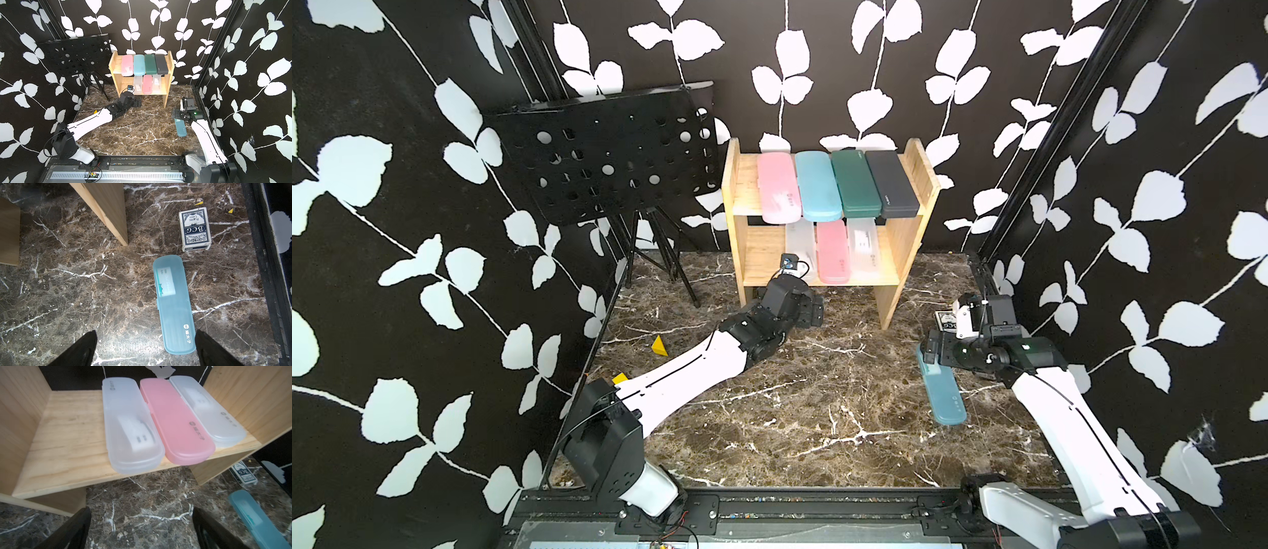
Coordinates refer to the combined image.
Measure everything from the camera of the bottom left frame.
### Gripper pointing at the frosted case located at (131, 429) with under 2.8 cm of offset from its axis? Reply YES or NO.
NO.

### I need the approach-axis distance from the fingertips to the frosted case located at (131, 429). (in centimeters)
8.2 cm.

